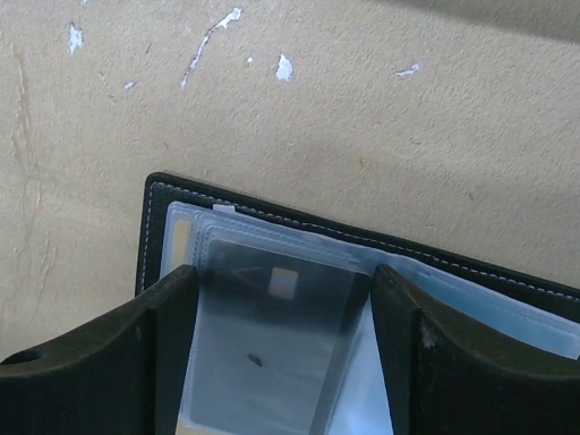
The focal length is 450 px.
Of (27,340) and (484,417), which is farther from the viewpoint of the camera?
(27,340)

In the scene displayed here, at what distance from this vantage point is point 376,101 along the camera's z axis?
0.134m

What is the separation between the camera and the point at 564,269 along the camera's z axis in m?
0.139

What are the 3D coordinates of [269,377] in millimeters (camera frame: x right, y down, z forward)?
(-8, 60, 165)

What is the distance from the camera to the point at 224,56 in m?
0.138

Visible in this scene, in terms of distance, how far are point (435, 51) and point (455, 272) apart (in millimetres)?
68

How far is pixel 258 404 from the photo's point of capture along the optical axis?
171mm

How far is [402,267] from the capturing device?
144 millimetres

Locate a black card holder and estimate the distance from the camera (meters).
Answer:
[291,220], 0.150 meters

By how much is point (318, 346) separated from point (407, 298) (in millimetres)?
56

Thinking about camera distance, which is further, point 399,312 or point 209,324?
point 209,324

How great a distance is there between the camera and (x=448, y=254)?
0.145 metres

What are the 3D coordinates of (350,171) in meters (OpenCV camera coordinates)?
(0.019, -0.015, 0.143)

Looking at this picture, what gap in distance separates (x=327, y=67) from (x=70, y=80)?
8.8cm

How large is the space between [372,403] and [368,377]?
0.039ft

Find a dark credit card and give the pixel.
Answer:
(269, 347)

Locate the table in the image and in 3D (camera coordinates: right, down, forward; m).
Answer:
[370,86], at (0.024, -0.039, 0.132)

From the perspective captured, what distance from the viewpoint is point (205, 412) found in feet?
0.583

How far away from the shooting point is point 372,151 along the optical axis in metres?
0.139

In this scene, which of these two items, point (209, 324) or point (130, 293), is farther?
point (130, 293)
